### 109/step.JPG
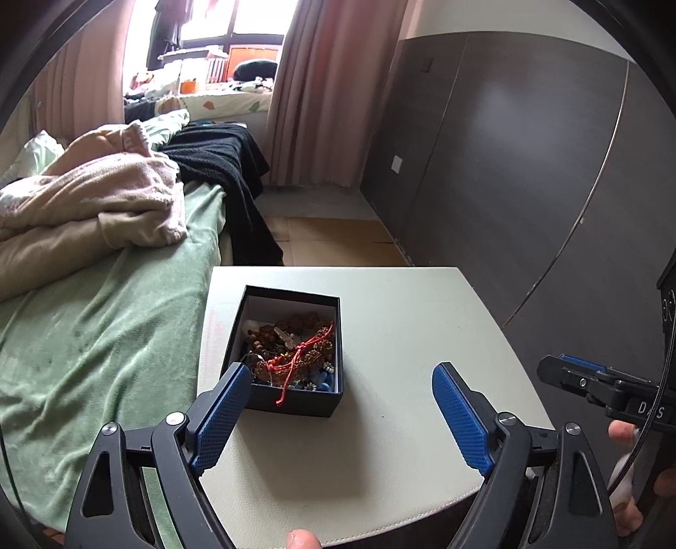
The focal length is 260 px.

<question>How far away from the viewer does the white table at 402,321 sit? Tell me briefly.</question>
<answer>Depth: 357mm.</answer>
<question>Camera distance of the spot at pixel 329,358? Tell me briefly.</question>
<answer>249mm or so.</answer>
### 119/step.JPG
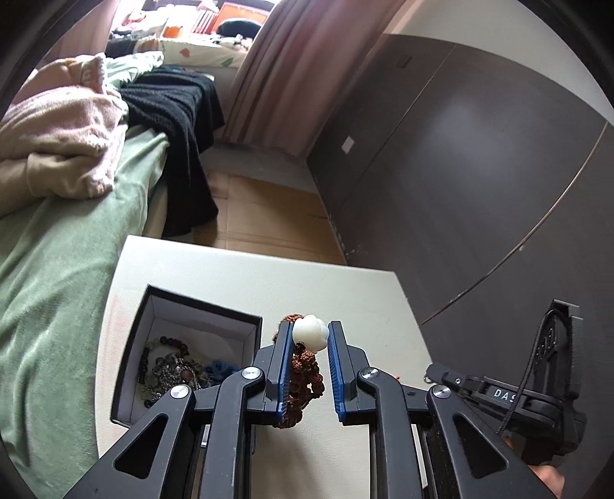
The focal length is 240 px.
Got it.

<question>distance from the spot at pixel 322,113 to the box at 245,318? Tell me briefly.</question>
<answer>Just about 1543mm.</answer>
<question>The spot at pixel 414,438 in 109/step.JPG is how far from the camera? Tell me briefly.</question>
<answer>Maybe 237mm.</answer>
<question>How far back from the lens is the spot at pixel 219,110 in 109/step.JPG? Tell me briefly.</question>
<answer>1171mm or so.</answer>
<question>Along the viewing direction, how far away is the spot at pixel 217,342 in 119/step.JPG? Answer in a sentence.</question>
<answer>The spot at pixel 217,342 in 119/step.JPG sits about 207mm away.</answer>
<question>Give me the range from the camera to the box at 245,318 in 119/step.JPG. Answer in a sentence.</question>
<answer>I'd say 193mm.</answer>
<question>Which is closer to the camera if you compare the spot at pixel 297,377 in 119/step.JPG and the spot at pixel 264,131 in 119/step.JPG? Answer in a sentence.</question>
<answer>It looks like the spot at pixel 297,377 in 119/step.JPG is nearer.</answer>
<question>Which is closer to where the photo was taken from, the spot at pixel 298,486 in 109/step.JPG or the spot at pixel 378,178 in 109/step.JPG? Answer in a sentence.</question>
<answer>The closer one is the spot at pixel 298,486 in 109/step.JPG.</answer>
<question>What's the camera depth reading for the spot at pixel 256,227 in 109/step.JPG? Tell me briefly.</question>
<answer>820mm from the camera.</answer>
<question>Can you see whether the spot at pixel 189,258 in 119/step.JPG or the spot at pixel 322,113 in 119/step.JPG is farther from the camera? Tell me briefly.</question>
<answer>Looks like the spot at pixel 322,113 in 119/step.JPG.</answer>
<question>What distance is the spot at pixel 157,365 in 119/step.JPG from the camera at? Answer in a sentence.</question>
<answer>The spot at pixel 157,365 in 119/step.JPG sits about 167mm away.</answer>
